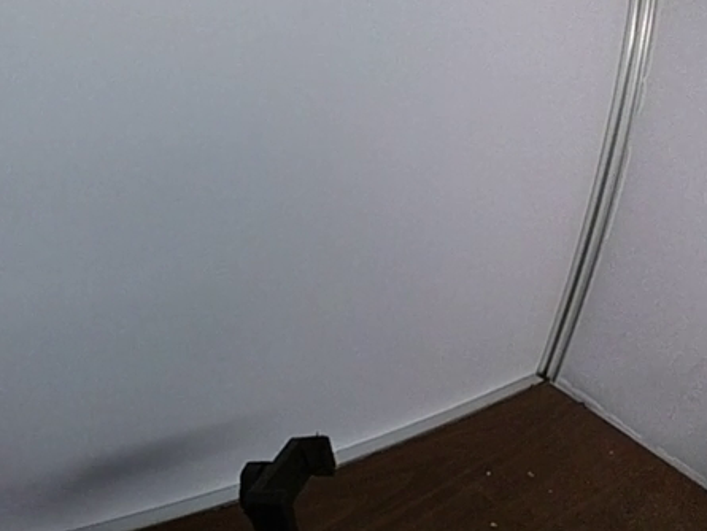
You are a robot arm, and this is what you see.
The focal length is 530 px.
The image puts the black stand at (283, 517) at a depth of 0.26 m.
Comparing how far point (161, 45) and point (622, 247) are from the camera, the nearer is point (161, 45).
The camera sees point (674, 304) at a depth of 0.71 m.
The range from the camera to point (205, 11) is 0.36 m.
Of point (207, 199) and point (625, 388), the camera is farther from point (625, 388).
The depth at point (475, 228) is 0.64 m.
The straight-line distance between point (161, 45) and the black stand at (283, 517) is 0.33 m.
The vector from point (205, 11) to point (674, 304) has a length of 0.73 m.
